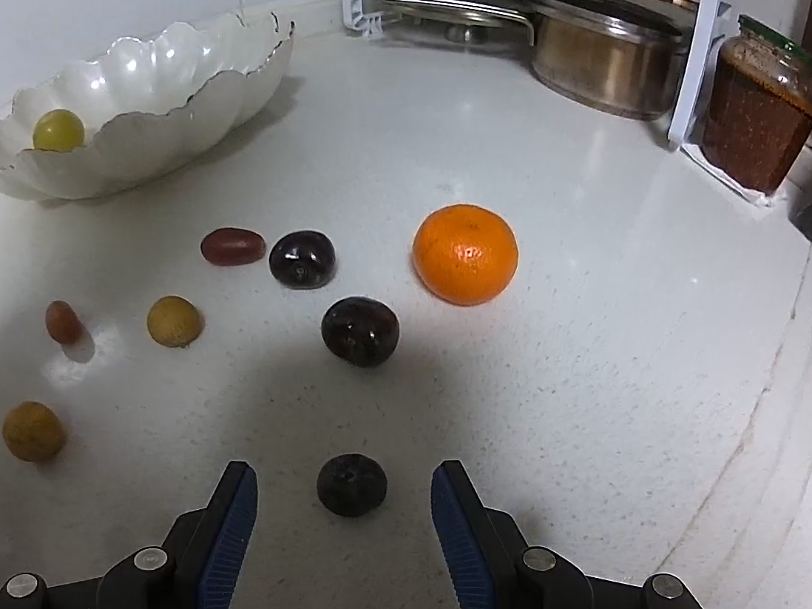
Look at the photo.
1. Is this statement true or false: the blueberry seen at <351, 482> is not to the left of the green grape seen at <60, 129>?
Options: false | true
true
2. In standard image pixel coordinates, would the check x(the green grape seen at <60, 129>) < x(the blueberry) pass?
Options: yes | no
yes
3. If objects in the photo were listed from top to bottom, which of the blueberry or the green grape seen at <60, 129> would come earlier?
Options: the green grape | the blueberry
the green grape
